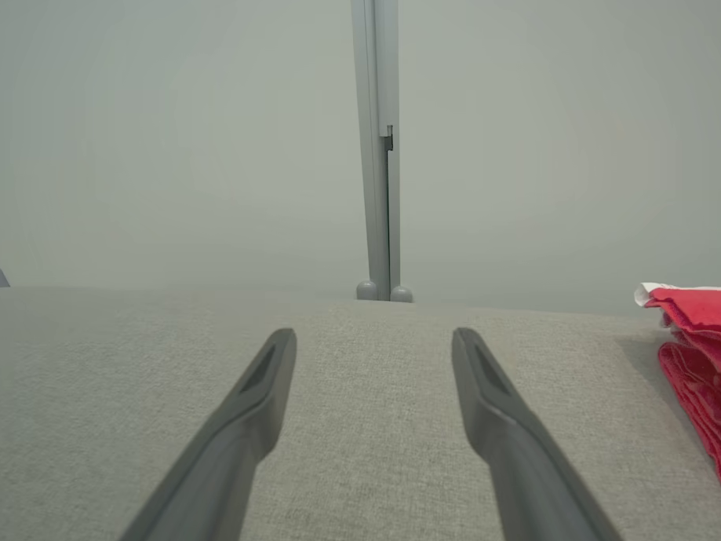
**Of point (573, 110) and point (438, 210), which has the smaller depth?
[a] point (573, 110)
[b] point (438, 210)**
a

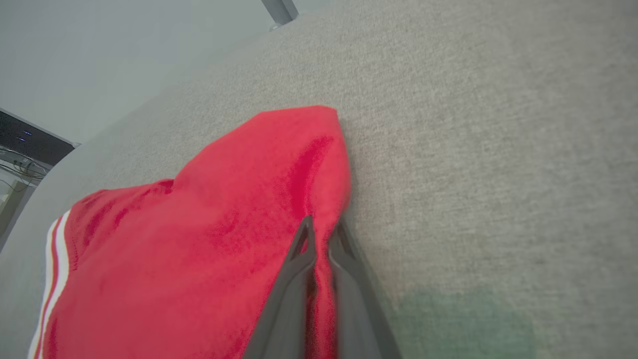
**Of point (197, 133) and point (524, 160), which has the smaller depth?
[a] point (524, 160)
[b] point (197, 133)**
a

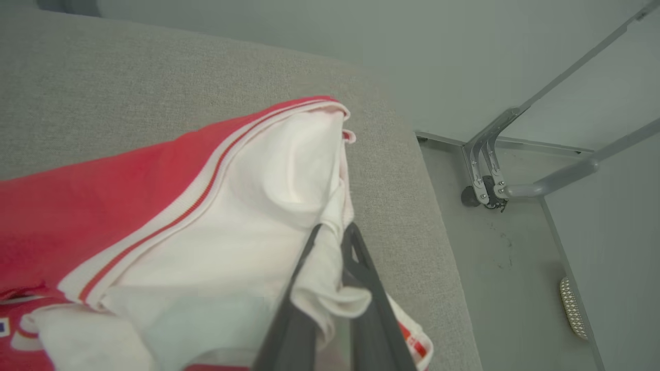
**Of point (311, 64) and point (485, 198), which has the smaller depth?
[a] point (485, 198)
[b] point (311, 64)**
b

